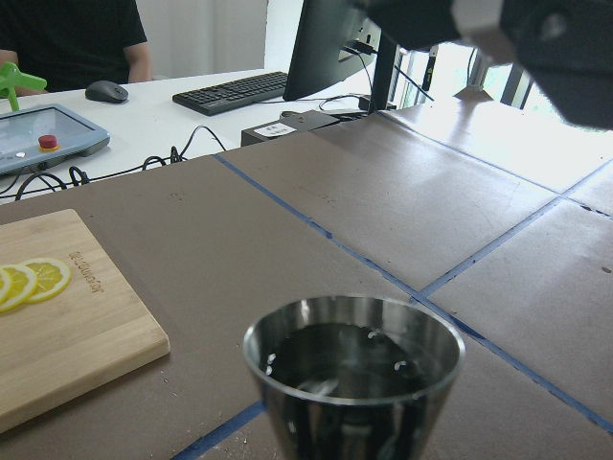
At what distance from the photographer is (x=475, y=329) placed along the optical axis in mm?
436

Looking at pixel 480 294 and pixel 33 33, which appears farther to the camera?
pixel 33 33

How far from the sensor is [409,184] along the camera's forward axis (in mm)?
687

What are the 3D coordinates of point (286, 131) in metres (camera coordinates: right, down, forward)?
(-0.041, -0.204, 0.900)

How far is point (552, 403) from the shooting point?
0.37m

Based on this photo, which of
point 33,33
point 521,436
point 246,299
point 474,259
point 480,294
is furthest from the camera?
point 33,33

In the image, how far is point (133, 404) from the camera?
0.33 meters

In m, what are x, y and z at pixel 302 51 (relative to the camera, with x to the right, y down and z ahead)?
(-0.009, -0.325, 0.800)

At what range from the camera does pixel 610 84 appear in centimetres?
8.1

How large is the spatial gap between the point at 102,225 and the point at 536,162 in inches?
29.10

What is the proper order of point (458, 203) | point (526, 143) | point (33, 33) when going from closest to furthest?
point (458, 203)
point (526, 143)
point (33, 33)

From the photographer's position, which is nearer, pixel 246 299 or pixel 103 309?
pixel 103 309

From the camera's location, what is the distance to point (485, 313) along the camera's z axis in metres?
0.46

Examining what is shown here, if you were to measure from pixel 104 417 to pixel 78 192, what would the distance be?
337 mm

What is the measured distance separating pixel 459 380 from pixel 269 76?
1224 mm

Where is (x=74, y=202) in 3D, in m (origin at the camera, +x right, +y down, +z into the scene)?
(-0.283, -0.036, 0.542)

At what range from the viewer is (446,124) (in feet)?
3.10

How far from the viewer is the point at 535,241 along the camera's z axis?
58.7cm

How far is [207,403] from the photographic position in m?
0.34

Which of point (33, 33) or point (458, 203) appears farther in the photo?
point (33, 33)

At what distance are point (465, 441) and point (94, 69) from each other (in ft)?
5.07

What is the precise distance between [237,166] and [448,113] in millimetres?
569

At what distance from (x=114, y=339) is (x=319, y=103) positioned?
1.04 meters
